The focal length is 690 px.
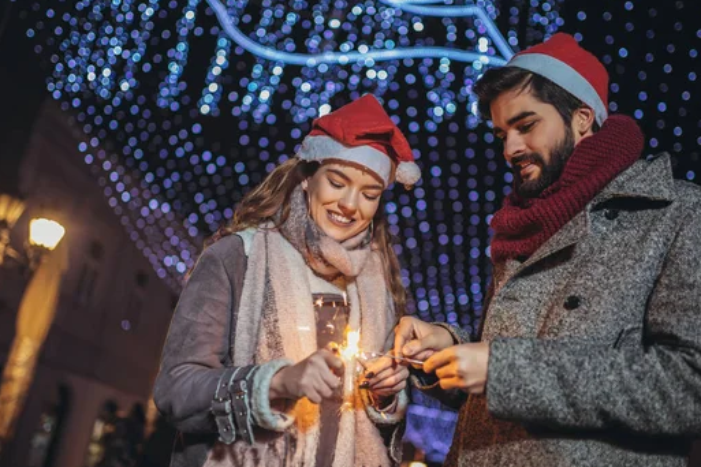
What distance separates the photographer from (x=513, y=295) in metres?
2.36

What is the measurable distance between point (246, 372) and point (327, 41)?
4.86m

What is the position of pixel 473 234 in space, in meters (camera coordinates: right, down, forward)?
(2.13, 0.01, 11.96)

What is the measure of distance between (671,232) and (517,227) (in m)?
0.56

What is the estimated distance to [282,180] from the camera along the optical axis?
10.3 feet

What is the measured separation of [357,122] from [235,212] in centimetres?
68

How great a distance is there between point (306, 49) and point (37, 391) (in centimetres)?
1625

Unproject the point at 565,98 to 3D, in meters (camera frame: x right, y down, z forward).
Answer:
(0.85, -0.53, 2.73)

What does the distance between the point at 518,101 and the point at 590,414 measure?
4.42 ft

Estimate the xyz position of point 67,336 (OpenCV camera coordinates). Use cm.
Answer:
(-857, 313, 2090)

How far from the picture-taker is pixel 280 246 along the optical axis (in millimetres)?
2865

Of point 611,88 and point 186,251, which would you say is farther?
point 186,251

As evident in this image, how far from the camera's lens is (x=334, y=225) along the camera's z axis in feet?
9.72

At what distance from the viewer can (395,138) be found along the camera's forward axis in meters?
3.24

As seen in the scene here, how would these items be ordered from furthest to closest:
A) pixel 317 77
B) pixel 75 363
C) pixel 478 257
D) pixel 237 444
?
pixel 75 363, pixel 478 257, pixel 317 77, pixel 237 444

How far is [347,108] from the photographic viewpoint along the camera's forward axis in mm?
3272

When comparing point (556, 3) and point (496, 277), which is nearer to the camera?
point (496, 277)

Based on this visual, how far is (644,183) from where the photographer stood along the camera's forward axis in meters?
2.23

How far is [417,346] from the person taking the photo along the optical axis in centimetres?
238

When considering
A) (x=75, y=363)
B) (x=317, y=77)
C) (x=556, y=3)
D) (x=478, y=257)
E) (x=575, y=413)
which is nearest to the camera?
(x=575, y=413)

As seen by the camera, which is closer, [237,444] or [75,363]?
[237,444]

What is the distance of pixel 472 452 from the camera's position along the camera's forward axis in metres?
2.24

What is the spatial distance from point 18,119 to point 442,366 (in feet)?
57.6
